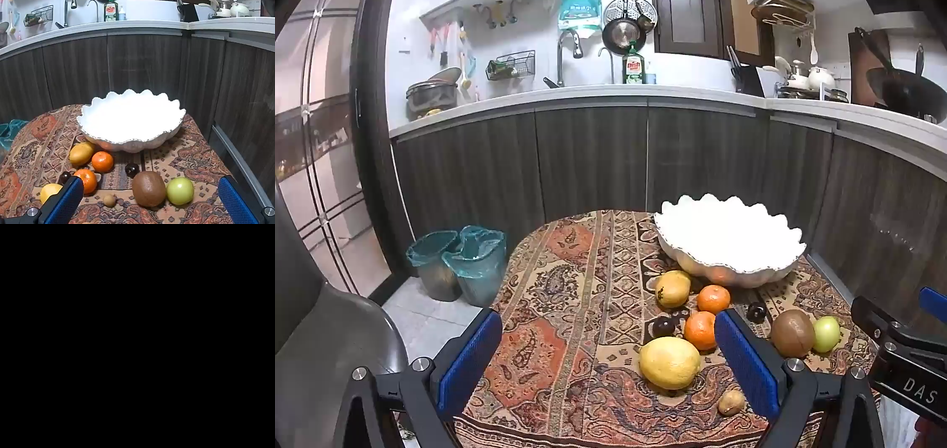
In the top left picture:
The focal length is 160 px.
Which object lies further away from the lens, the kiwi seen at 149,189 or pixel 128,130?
pixel 128,130

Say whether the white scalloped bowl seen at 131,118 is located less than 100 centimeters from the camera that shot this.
yes

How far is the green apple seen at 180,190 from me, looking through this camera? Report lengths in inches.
9.0 inches

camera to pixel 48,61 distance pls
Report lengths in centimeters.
83.2 centimeters

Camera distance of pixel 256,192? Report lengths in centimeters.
29.9 centimeters

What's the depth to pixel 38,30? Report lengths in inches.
47.6 inches

